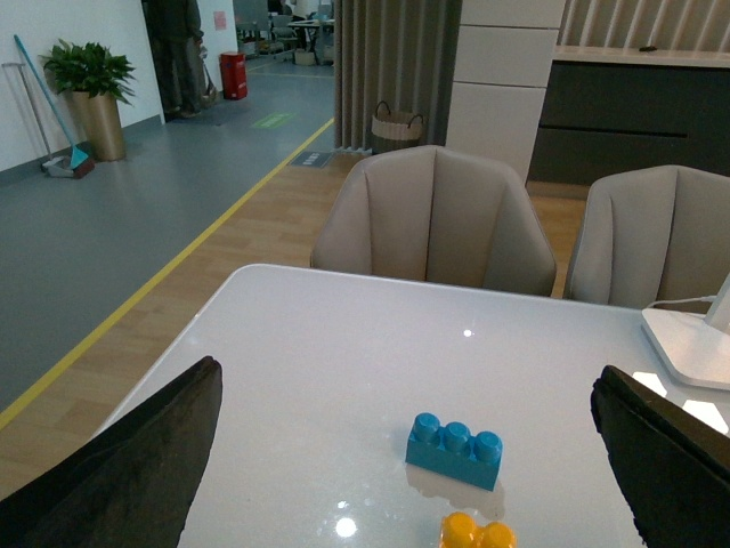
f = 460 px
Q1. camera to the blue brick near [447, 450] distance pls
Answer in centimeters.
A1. 45.2 cm

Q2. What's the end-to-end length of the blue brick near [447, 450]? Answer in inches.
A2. 3.6 in

